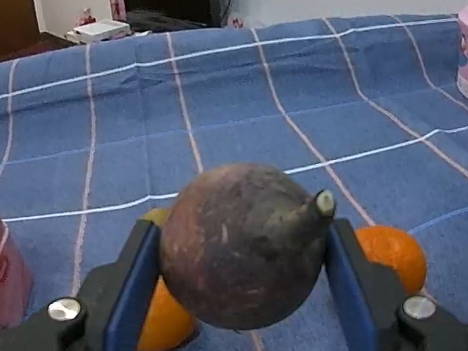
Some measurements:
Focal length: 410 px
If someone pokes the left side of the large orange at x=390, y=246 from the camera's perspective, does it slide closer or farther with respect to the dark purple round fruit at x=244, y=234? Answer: farther
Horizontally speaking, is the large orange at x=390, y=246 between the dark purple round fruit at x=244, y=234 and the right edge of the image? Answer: yes
